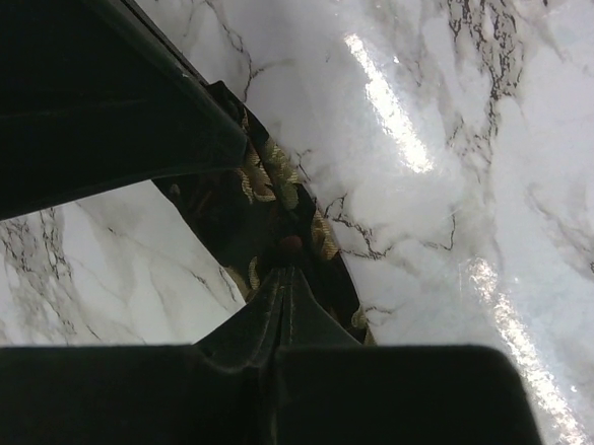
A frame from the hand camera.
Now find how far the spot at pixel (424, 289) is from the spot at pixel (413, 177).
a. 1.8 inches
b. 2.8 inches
a.

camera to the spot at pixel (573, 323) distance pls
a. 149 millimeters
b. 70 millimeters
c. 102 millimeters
a.

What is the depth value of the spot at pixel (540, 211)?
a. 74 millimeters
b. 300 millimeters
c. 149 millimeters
c.

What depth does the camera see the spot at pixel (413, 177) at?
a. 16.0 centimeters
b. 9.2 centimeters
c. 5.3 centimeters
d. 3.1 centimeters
a.

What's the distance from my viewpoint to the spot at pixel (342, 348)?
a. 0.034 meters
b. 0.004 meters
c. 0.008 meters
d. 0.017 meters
a.

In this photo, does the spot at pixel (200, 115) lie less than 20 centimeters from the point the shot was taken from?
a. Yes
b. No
a.

